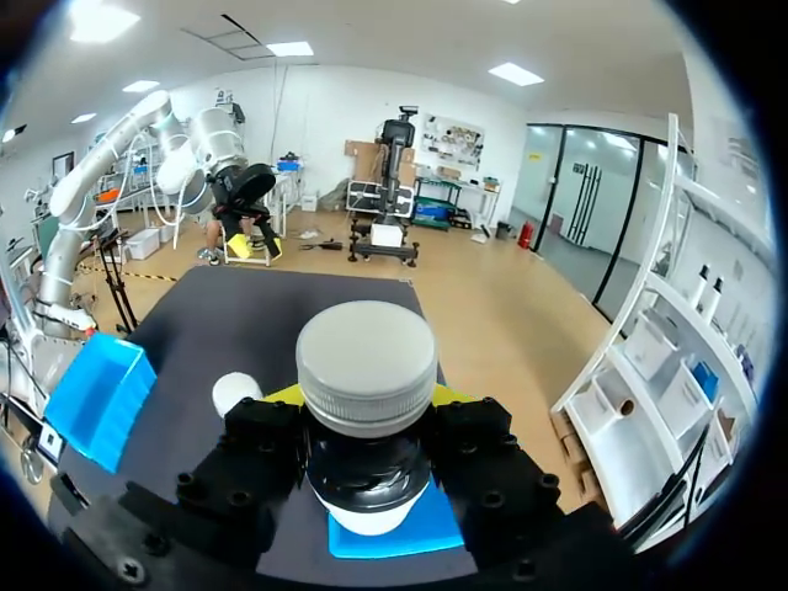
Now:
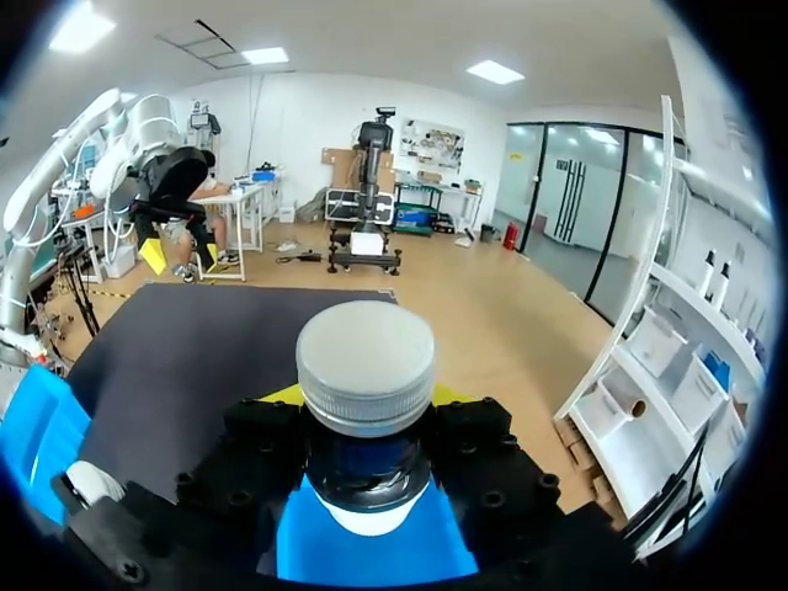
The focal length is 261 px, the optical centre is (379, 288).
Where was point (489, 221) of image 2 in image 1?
[505, 218]
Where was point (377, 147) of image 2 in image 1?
[399, 144]
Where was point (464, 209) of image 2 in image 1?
[482, 206]
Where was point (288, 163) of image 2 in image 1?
[312, 153]
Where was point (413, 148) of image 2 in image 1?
[434, 143]
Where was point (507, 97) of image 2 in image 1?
[528, 99]
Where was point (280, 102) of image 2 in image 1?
[304, 94]
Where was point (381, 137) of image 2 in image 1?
[403, 134]
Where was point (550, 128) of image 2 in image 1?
[569, 131]
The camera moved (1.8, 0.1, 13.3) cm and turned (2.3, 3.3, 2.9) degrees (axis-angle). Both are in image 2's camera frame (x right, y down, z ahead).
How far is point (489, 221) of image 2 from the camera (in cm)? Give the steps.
Match in image 1: (505, 218)
Lens distortion: too large to triangulate
Depth by eye: about 443.3 cm
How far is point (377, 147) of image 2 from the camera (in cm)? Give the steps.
Match in image 1: (399, 144)
Lens distortion: too large to triangulate
Depth by eye: about 204.9 cm
